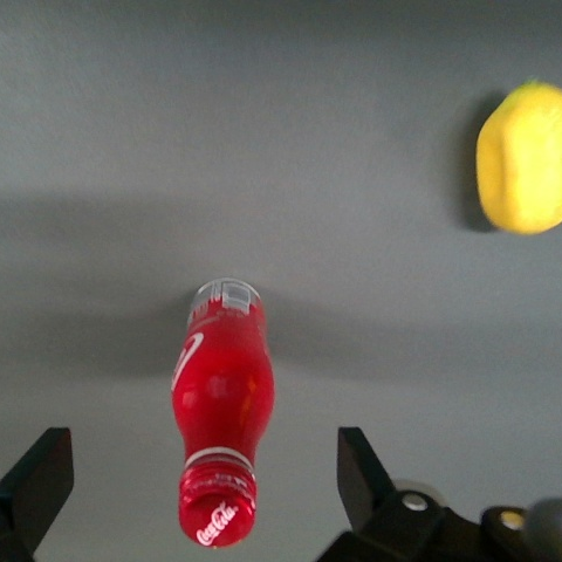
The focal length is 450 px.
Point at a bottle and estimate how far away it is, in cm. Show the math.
Location: (223, 398)
Edge pixels: (173, 413), (272, 413)
Span in pixels = 272 - 173 = 99 px
Physical span ≈ 4.4 cm
Distance = focal length × physical span / span in pixels = 450 × 4.4 / 99 = 20.0 cm
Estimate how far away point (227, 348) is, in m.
0.214
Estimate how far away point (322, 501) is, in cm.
37.5
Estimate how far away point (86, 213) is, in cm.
30.3
